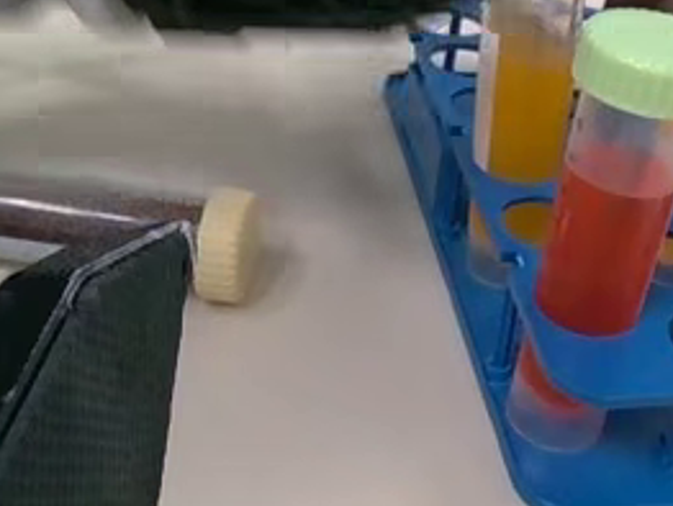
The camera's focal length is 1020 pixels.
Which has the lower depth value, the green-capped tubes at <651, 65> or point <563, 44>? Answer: The green-capped tubes at <651, 65>
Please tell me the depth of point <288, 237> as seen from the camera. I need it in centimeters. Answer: 33.9 centimeters
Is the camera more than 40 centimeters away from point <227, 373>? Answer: No
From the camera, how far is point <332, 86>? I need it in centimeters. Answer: 43.1 centimeters
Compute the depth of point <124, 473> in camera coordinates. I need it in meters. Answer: 0.085 meters
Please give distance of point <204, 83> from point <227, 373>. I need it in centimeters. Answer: 17.3 centimeters
